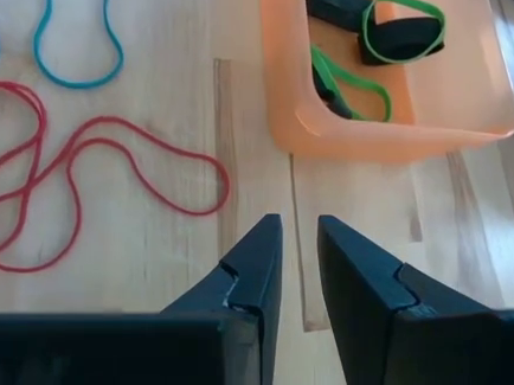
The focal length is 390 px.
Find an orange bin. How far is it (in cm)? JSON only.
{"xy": [348, 142], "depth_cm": 19.0}
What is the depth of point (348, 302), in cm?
8.1
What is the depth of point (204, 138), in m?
0.21
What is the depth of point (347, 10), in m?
0.25
